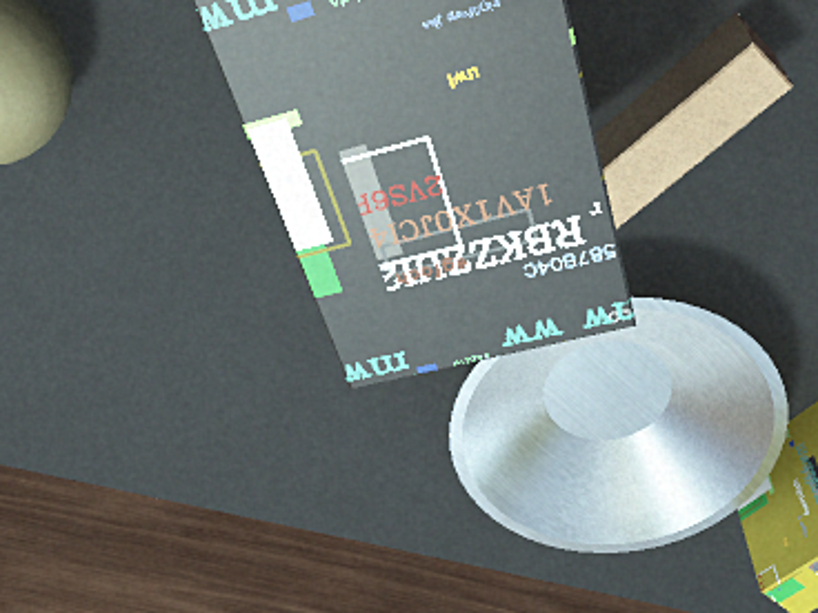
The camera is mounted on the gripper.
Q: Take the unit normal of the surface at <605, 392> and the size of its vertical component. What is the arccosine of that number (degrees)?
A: 0 deg.
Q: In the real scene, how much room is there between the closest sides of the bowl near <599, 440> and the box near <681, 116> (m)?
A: 0.024 m.
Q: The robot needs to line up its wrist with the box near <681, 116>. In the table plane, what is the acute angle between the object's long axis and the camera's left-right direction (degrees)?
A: 46 deg.
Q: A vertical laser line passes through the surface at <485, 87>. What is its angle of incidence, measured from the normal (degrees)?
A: 0 deg.
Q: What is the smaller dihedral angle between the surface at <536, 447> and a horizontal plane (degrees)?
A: 39 deg.
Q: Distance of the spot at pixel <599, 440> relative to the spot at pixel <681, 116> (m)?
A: 0.150 m.
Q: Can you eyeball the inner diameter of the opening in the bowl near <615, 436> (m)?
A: 0.113 m.
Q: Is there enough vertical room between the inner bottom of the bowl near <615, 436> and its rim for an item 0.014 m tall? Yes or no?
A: Yes.
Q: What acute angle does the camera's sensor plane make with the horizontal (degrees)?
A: 33 deg.
